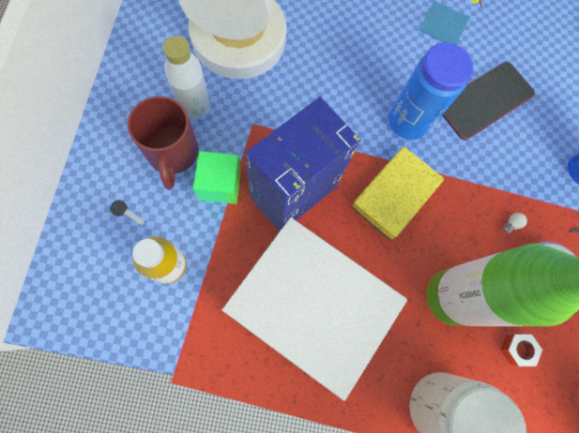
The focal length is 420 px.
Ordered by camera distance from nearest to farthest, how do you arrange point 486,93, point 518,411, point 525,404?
point 518,411 → point 525,404 → point 486,93

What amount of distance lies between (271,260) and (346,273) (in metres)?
0.090

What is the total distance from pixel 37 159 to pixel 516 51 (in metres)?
0.722

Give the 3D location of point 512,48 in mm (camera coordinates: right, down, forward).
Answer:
(360, -271, 674)

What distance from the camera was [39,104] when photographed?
0.505 metres

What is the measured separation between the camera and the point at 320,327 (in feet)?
1.574

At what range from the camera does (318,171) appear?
428 millimetres

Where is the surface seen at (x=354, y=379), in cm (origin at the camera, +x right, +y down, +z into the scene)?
(7.2, 18.2, 46.8)

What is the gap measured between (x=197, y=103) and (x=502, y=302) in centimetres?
44.0

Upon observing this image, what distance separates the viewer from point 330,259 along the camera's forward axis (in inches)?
19.70

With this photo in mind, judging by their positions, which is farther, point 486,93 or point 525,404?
point 486,93

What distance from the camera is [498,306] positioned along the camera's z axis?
0.399 metres

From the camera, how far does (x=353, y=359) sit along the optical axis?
47.3 centimetres

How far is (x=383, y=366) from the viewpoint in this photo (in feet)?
1.768

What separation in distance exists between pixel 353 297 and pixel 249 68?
35.6cm

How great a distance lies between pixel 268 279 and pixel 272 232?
10.0 centimetres

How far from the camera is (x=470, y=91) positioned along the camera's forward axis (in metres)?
0.640

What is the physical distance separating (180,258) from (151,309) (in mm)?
85

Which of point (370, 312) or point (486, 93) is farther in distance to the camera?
point (486, 93)

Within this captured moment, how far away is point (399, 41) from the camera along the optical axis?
0.665 metres

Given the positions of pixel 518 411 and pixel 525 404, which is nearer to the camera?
pixel 518 411

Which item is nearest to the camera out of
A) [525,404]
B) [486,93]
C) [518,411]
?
[518,411]

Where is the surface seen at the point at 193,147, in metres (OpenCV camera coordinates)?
(-0.129, -0.093, 0.567)
